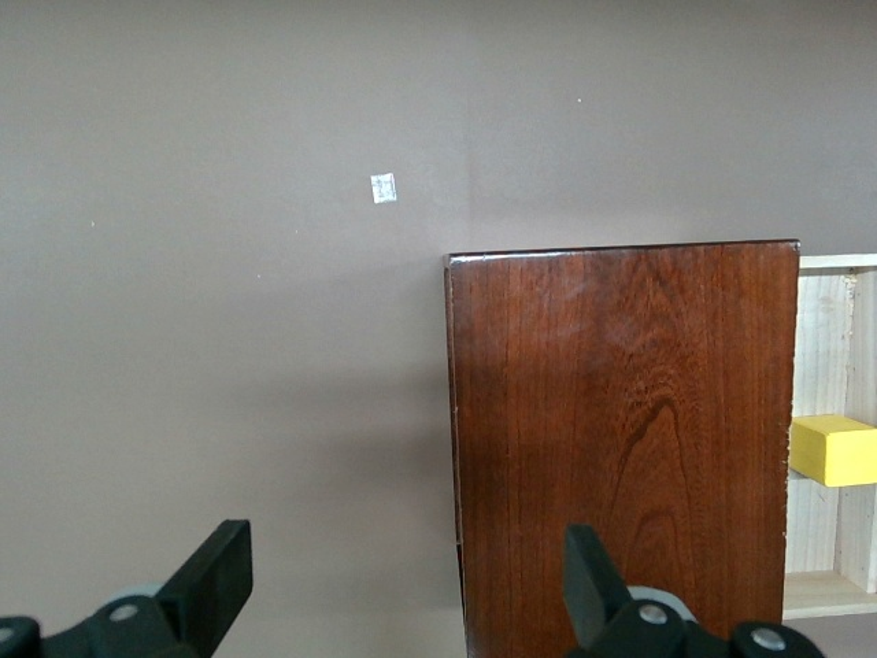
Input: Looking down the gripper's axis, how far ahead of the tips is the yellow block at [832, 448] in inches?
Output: 11.1 in
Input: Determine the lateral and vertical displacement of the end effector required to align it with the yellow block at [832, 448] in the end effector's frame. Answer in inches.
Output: 13.5 in right / 2.4 in down
